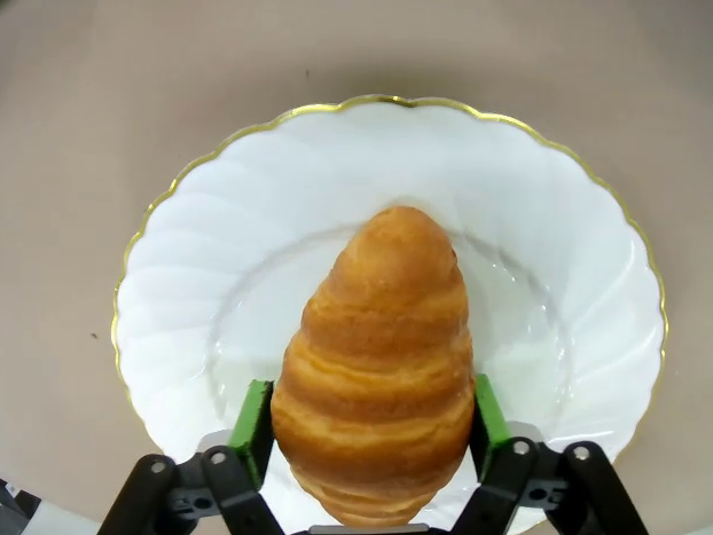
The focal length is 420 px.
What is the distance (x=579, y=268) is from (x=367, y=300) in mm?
71

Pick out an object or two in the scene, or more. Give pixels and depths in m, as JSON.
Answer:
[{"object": "round white plate", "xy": [216, 254], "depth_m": 0.133}, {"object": "bread", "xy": [379, 358], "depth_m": 0.111}]

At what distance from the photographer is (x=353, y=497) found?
115 millimetres

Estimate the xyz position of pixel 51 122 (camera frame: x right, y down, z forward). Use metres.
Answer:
(-0.125, -0.060, 0.130)

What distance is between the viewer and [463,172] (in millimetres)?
114

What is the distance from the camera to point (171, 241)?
12.9cm

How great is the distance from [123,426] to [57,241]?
10.6cm

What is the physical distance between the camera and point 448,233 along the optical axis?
0.125 meters

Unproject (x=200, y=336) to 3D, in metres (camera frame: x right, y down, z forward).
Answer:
(-0.060, 0.026, 0.149)

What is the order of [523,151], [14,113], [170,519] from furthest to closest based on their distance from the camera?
[14,113] → [523,151] → [170,519]

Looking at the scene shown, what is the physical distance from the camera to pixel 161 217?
0.410 feet

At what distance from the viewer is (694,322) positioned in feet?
0.444

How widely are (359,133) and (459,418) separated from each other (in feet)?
0.288

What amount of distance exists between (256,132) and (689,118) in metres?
0.149

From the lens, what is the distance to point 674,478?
172mm

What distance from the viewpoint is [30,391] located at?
0.632ft

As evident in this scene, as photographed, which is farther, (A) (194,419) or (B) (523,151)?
(A) (194,419)

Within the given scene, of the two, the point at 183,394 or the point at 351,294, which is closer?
the point at 351,294
